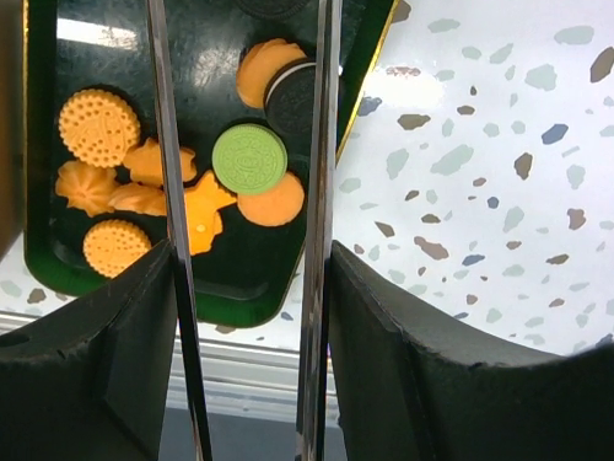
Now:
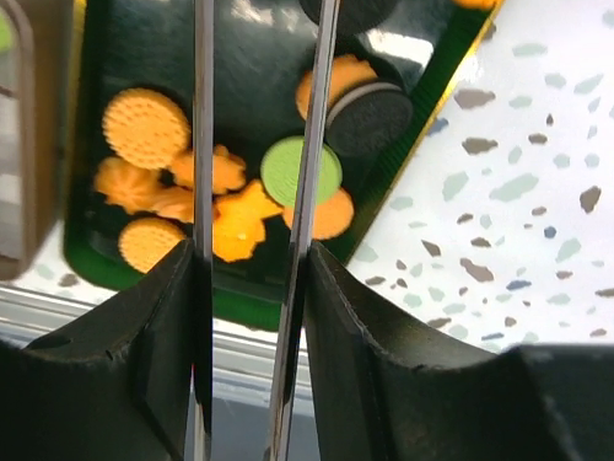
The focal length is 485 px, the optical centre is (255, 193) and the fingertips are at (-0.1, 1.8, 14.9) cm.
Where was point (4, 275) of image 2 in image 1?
out of view
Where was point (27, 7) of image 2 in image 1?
out of view
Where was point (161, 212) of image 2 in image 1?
[117, 206]
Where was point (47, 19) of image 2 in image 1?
out of view
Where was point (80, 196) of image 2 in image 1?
[40, 201]
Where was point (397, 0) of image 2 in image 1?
out of view
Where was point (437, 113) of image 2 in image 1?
[366, 90]
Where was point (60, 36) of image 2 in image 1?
[12, 43]
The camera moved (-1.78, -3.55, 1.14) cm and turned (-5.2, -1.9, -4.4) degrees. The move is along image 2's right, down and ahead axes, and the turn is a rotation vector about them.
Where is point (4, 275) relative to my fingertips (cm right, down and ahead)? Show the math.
Match in image 1: out of view, so can't triangulate
Depth by eye ≈ 29.7 cm
Right of the camera ≈ -15.5 cm
Down from the camera ≈ 5.1 cm
Offset = (right, down, depth) - fingertips = (-15.5, 5.1, 29.7) - (-0.1, 1.8, 14.9) = (-15.4, 3.3, 14.8) cm
Between the fingers? no
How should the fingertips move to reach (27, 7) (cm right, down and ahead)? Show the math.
Match in image 1: out of view, so can't triangulate
Depth by eye ≈ 20.6 cm
Right of the camera ≈ -9.8 cm
Down from the camera ≈ -8.0 cm
Offset = (right, down, depth) - fingertips = (-9.8, -8.0, 20.6) - (-0.1, 1.8, 14.9) = (-9.7, -9.8, 5.7) cm
Between the fingers? no
